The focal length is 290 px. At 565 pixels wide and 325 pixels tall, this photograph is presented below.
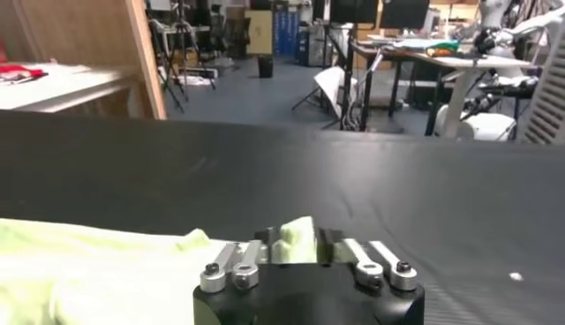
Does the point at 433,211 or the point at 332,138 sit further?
the point at 332,138

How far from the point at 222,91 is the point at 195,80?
622mm

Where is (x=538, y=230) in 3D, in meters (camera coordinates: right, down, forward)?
(0.229, 0.056, 0.260)

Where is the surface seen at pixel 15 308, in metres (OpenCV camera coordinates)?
(-0.173, 0.091, 0.186)

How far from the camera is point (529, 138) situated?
1.066m

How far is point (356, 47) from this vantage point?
2.197 m

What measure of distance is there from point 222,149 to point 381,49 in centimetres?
180.4

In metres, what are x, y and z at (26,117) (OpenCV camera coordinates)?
(-0.476, -0.094, 0.533)

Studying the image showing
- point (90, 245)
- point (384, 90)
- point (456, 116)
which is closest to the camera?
point (90, 245)

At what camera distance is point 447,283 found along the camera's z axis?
20.9 centimetres

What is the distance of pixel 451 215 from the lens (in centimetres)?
27.9

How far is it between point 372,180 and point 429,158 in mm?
106

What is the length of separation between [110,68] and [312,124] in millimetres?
2035

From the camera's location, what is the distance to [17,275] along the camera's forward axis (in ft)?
0.672

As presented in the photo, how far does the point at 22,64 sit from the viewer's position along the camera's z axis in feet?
3.624

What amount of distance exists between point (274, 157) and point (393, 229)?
18.2cm

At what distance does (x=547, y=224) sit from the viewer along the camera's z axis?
0.874ft

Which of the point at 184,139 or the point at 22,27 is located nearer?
the point at 184,139

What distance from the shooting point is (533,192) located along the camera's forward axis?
1.028ft

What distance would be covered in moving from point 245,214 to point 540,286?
0.779 ft

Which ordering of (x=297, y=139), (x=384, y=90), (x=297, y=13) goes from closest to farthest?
(x=297, y=139) < (x=384, y=90) < (x=297, y=13)

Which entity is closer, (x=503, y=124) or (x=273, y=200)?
(x=273, y=200)

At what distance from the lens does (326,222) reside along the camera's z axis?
271 millimetres
